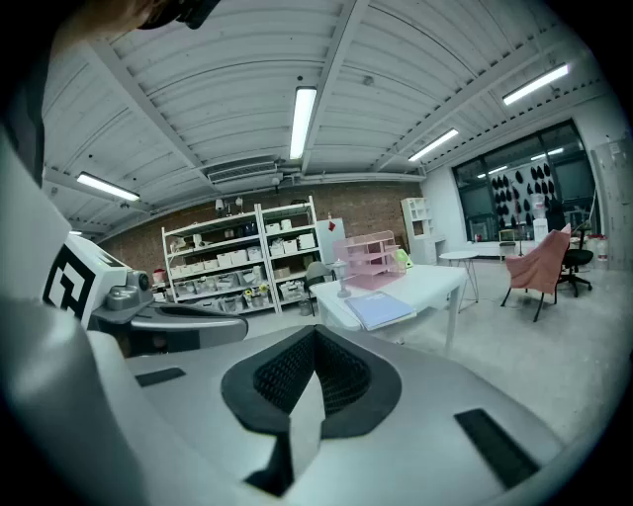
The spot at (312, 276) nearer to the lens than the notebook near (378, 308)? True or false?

False

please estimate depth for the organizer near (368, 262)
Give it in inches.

The organizer near (368, 262) appears at a camera distance of 28.4 inches.

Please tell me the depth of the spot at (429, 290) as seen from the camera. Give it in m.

From where the picture was taken, the spot at (429, 290) is about 0.562 metres away.

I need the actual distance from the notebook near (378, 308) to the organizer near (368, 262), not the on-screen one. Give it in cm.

As the crow flies, the notebook near (378, 308) to the organizer near (368, 262) is 26.8 centimetres.

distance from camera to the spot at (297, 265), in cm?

The spot at (297, 265) appears at a camera distance of 325.9 centimetres.

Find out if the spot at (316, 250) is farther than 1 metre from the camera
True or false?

True

